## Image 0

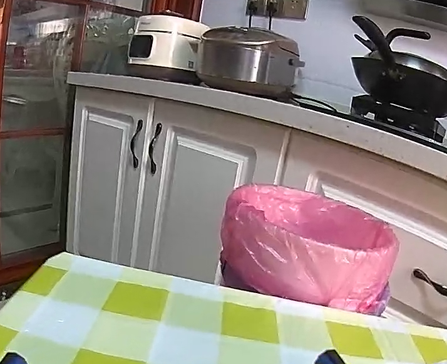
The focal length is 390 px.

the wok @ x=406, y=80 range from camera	745 millimeters
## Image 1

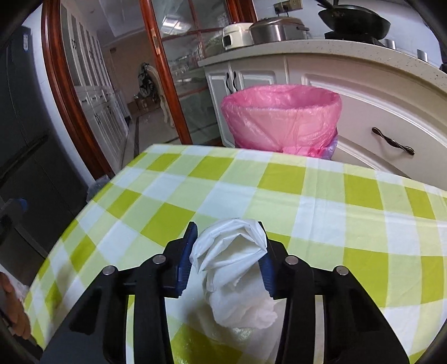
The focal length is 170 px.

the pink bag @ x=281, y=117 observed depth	231 millimeters
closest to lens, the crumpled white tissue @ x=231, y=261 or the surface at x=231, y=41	the crumpled white tissue @ x=231, y=261
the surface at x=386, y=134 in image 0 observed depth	601 millimeters
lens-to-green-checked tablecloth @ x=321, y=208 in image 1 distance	169 millimeters
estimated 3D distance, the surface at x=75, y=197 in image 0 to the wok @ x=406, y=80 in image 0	1049 millimeters
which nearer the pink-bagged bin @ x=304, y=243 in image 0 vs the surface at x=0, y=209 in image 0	the pink-bagged bin @ x=304, y=243 in image 0
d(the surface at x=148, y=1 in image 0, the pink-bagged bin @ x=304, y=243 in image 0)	1416 millimeters
